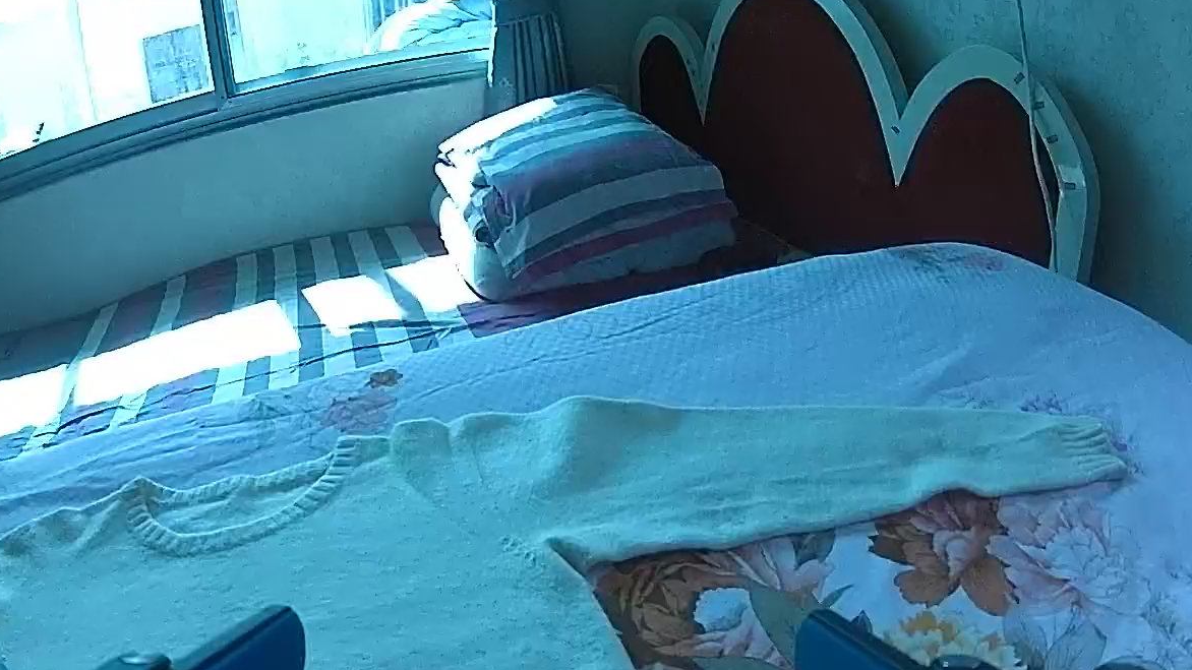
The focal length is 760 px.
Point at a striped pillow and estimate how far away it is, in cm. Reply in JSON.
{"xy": [559, 184], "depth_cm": 135.6}
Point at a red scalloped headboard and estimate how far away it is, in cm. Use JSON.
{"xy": [796, 101], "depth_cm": 133.5}
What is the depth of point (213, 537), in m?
0.425
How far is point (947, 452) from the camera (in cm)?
42.8
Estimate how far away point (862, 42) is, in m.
1.101
